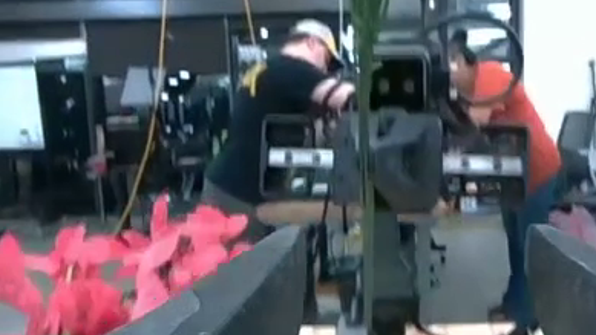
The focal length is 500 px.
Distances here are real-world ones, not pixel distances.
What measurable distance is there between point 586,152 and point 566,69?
1006 mm

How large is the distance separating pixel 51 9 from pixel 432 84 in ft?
17.363

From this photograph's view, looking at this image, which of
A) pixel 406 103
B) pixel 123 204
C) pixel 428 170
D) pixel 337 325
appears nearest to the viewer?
pixel 428 170

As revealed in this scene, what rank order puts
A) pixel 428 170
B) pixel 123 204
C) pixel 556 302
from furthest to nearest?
1. pixel 123 204
2. pixel 428 170
3. pixel 556 302

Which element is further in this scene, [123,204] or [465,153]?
[123,204]

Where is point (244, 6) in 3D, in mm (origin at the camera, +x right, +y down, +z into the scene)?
(-478, -1491, 4699)

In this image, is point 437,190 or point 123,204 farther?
point 123,204

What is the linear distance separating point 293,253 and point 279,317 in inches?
0.48

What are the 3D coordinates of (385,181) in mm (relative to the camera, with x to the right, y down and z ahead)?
(52, 8, 291)

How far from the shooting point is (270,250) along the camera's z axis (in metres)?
0.093

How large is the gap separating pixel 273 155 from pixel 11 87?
17.413ft

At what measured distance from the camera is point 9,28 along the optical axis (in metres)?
4.935

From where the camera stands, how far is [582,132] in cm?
378.2

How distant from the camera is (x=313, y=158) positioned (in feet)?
1.156

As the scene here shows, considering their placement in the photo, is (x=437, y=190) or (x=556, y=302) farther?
(x=437, y=190)

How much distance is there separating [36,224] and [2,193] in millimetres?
411

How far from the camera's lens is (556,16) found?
4.376 meters

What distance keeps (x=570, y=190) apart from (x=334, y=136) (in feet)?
10.877

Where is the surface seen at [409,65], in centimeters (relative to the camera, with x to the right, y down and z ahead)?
(7.7, -7.0, 33.3)

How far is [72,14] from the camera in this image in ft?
15.984

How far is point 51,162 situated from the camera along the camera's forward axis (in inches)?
196.50

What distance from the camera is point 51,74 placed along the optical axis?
494.0cm

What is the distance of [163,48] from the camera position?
15.759ft
